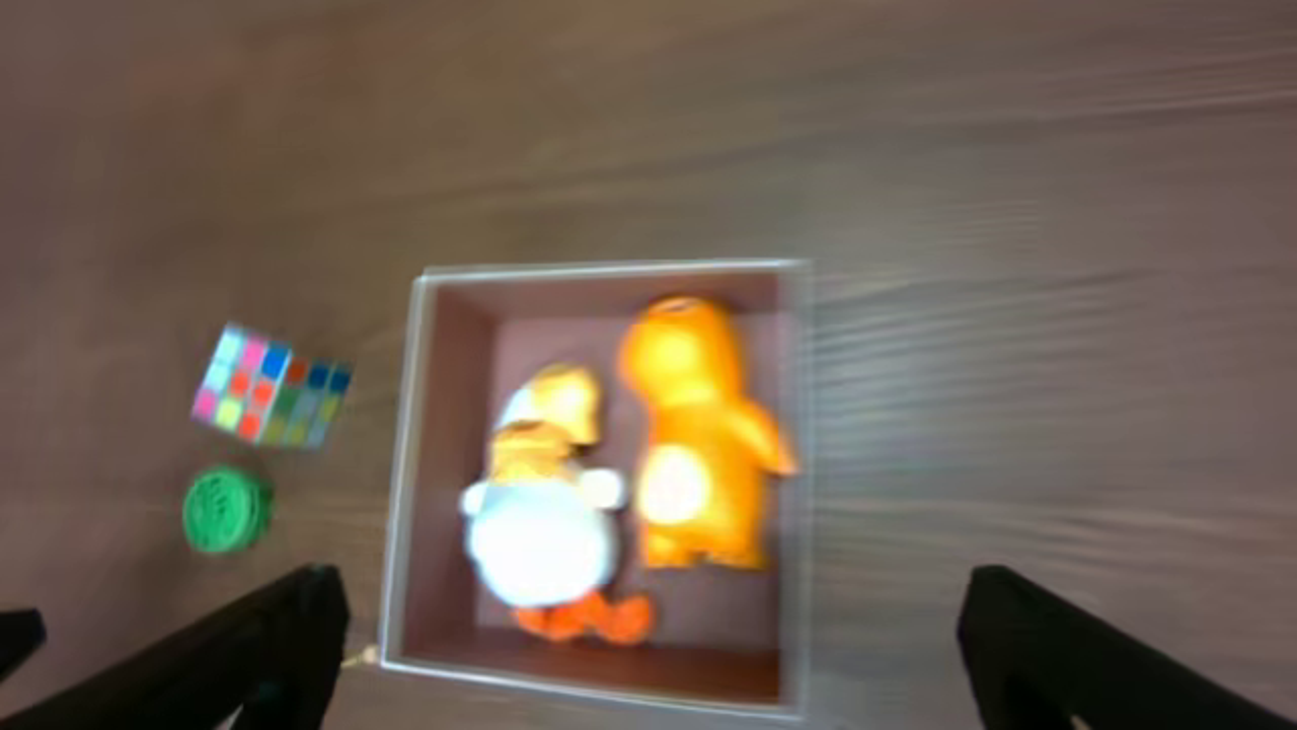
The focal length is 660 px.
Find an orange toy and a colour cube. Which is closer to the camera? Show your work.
Orange toy: pixel (714, 449), depth ≈ 31.5 cm
Colour cube: pixel (272, 392), depth ≈ 39.2 cm
Comparison: 31.5 < 39.2
Answer: orange toy
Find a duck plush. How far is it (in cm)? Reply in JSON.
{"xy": [542, 530], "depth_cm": 32.4}
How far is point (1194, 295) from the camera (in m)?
0.34
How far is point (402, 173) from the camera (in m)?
0.47
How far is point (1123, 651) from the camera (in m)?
0.07
